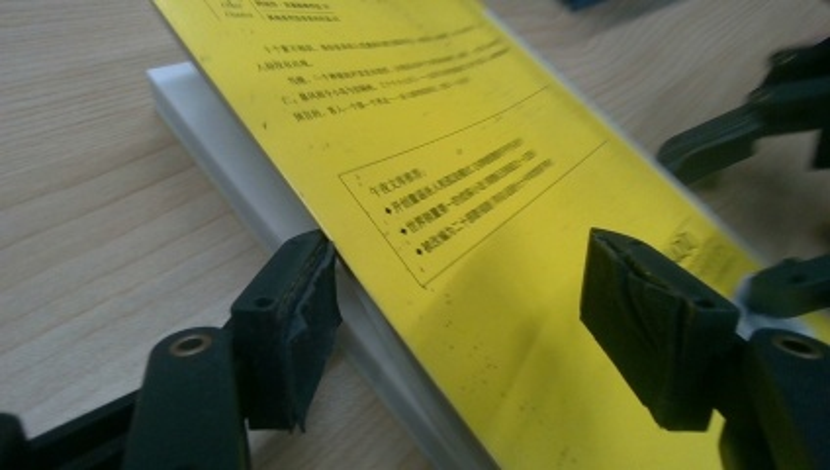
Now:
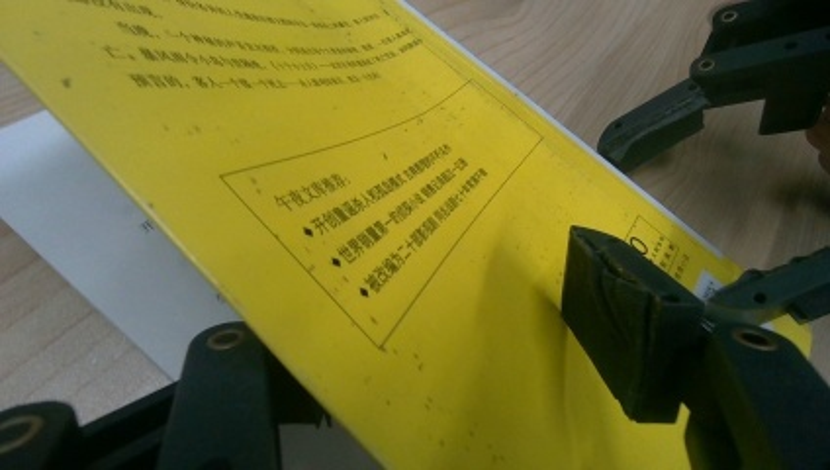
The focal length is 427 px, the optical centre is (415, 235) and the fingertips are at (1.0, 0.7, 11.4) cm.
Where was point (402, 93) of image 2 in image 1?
[485, 94]
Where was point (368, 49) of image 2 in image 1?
[462, 57]
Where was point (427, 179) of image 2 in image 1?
[493, 169]
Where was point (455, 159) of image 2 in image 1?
[523, 151]
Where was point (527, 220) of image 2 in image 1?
[581, 206]
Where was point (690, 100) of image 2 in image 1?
[744, 124]
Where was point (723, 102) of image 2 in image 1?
[777, 129]
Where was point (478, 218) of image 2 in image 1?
[533, 202]
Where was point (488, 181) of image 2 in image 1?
[551, 171]
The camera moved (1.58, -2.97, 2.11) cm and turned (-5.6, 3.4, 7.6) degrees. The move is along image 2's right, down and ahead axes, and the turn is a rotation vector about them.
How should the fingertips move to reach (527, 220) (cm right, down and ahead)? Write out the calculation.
Same point in image 1: (581, 206)
Lens distortion: small
Corrected for the turn = (581, 206) rotated by (5.6, -3.4, -7.6) degrees = (547, 145)
Disparity in y = 145 - 220 = -75 px
Pixels from centre = 145 - 235 = -90 px
Depth = (focal length · move down - pixels from centre · move ahead) / disparity = (427 · (-2.97) - (-90) · 2.11) / (-75) = (-1268.19 - (-189.9)) / (-75) = -1078.29 / (-75) = 14.4 cm
Right of the camera = (x - centre x) · depth / focal length = (527 - 415) · 14.4 / 427 = 3.8 cm
Down from the camera = (y - centre y) · depth / focal length = (220 - 235) · 14.4 / 427 = -0.5 cm
Offset = (right, down, depth) - fingertips = (3.8, -0.5, 14.4) - (1.0, 0.7, 11.4) = (2.8, -1.2, 3.0) cm
Between the fingers? no
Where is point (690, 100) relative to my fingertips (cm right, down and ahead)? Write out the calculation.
Same point in image 1: (744, 124)
Lens distortion: small
Corrected for the turn = (744, 124) rotated by (5.6, -3.4, -7.6) degrees = (696, 43)
Disparity in y = 43 - 100 = -57 px
Pixels from centre = 43 - 235 = -192 px
Depth = (focal length · move down - pixels from centre · move ahead) / disparity = (427 · (-2.97) - (-192) · 2.11) / (-57) = (-1268.19 - (-405.12)) / (-57) = -863.07 / (-57) = 15.1 cm
Right of the camera = (x - centre x) · depth / focal length = (690 - 415) · 15.1 / 427 = 9.7 cm
Down from the camera = (y - centre y) · depth / focal length = (100 - 235) · 15.1 / 427 = -4.8 cm
Offset = (right, down, depth) - fingertips = (9.7, -4.8, 15.1) - (1.0, 0.7, 11.4) = (8.7, -5.5, 3.7) cm
Between the fingers? no
